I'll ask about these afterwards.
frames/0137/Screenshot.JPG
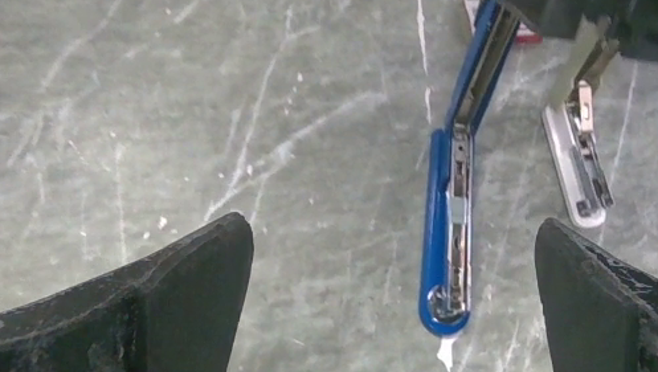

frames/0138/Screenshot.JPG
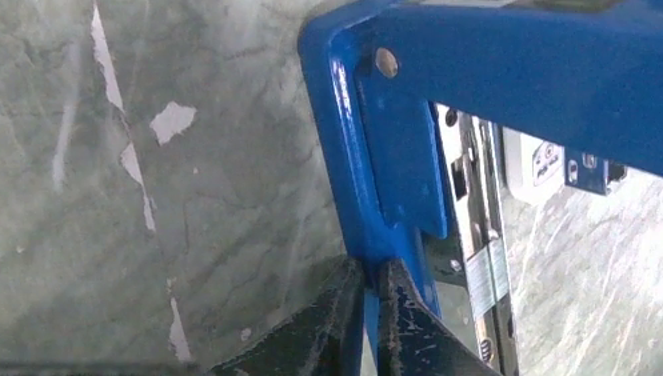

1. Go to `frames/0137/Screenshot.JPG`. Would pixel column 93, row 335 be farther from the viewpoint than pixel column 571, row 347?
No
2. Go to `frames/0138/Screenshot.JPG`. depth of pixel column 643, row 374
It's 336 millimeters away.
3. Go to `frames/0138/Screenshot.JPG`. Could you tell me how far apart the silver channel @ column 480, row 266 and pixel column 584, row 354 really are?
Best guess: 167 millimeters.
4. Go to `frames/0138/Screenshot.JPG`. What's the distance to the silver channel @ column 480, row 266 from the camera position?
Approximately 141 millimeters.
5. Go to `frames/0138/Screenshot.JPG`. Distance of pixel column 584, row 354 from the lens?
I'd estimate 269 millimeters.
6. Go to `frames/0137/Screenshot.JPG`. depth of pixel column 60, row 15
Approximately 443 millimeters.
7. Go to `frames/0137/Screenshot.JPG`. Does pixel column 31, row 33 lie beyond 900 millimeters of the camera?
No
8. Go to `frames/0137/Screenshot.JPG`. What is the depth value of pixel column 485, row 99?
396 millimeters from the camera.
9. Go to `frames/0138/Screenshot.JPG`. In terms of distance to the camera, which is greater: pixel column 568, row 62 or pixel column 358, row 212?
Pixel column 358, row 212 is further.
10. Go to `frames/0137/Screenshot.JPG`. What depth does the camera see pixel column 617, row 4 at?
About 222 millimeters from the camera.
